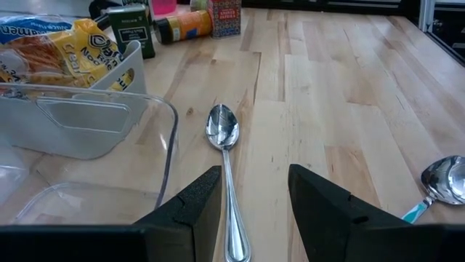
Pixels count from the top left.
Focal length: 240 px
[request] Please check if the fingers are aligned to the spoon at pixel column 221, row 128 within 30 millimeters. Write 1 for yes and 0 for no.
[reply] 0
[request] Tell me the along-axis distance from the gripper's tips to the spoon at pixel column 221, row 128. Answer in millimetres.
[reply] Approx. 158 millimeters.
